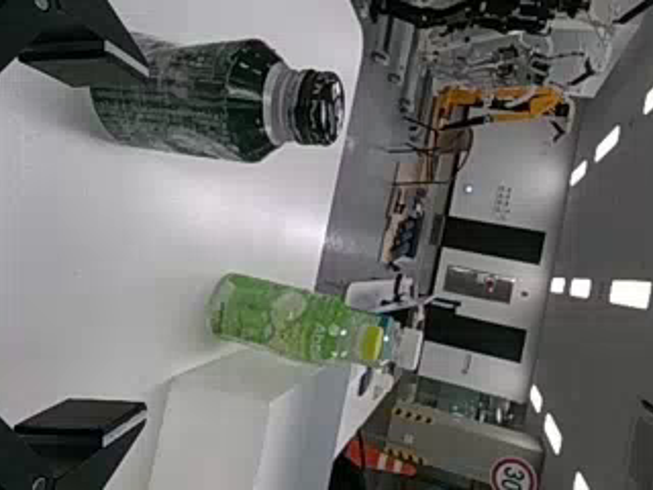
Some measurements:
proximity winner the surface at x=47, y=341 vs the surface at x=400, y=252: The surface at x=47, y=341.
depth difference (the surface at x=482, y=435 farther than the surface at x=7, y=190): 7.2 m.
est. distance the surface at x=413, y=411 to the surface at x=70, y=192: 8.4 m.
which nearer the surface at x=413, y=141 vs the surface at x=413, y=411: The surface at x=413, y=141.
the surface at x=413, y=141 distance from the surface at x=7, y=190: 5.2 m.
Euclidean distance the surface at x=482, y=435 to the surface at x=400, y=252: 4.1 m.
